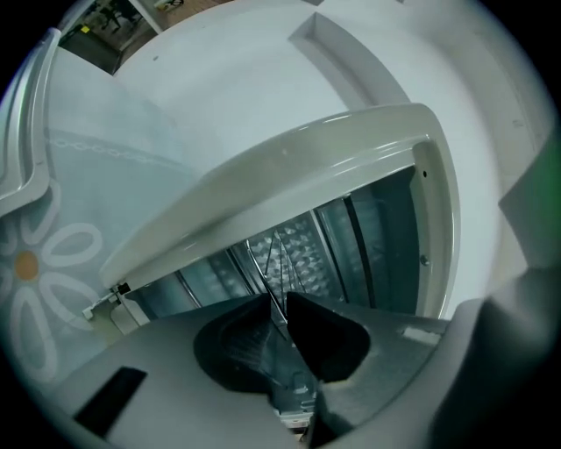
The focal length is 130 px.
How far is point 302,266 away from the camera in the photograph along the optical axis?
30.3 centimetres

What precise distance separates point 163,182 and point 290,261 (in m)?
0.305

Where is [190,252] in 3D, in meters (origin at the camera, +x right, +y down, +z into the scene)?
(-0.040, 0.012, 0.051)

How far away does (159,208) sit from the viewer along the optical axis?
0.550 feet

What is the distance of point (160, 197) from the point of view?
0.571 feet

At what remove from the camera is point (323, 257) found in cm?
30.1

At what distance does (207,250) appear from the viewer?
0.051 m

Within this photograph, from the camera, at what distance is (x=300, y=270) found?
304 mm

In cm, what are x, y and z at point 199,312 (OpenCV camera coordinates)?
(-4.9, 5.3, 6.4)

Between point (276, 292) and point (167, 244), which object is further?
point (276, 292)

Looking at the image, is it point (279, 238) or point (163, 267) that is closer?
point (163, 267)

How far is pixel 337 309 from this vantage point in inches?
2.70

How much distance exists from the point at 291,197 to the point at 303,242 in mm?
256

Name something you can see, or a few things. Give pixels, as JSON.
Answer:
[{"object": "wire rack", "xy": [280, 260]}]

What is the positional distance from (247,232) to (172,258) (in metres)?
0.041

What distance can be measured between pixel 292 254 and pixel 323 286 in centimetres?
12.3

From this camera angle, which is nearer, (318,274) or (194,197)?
(194,197)

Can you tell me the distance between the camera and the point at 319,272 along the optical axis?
0.306 m
